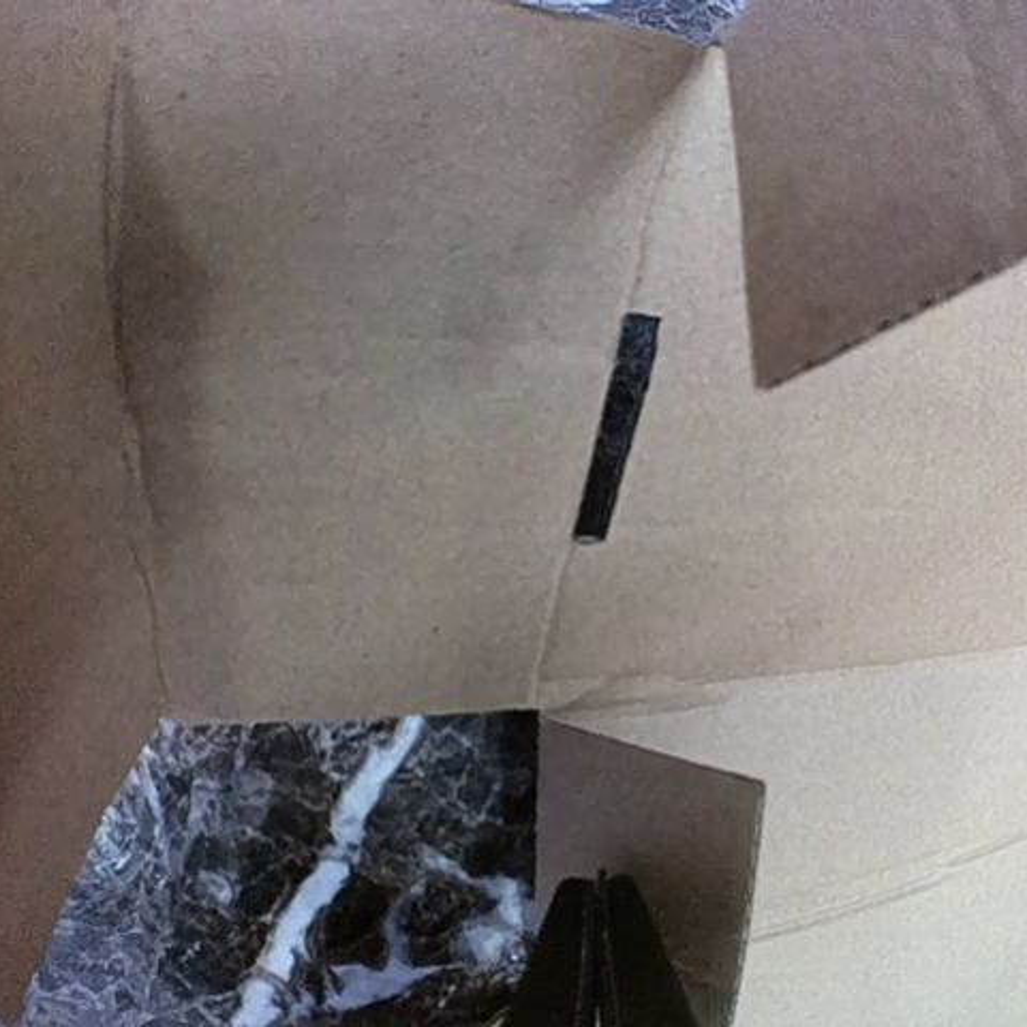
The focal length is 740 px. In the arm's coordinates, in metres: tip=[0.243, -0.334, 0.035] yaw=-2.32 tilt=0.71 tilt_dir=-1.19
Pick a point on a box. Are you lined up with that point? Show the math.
Box: at (1015, 465)
Where the gripper would land if lowered vertically: (550, 866)
Gap right in the picture ≈ 0.072 m
Gap up in the picture ≈ 0.065 m
Picture right, in the arm's axes = (cos(yaw), sin(yaw)) = (cos(-2.32), sin(-2.32)) = (-0.681, -0.732)
Picture up, in the arm's axes = (-sin(yaw), cos(yaw)) = (0.732, -0.681)
Move = gap right × picture right + gap up × picture up = 0.072 × (-0.681, -0.732) + 0.065 × (0.732, -0.681) = (-0.001, -0.097) m
New position = tip + move = (0.243, -0.334) + (-0.001, -0.097) = (0.242, -0.431) m
Distance to move = √((-0.001)² + (-0.097)²) = 0.097 m
Lined up (within 0.02 m)? 0.097 ≥ 0.02, so no
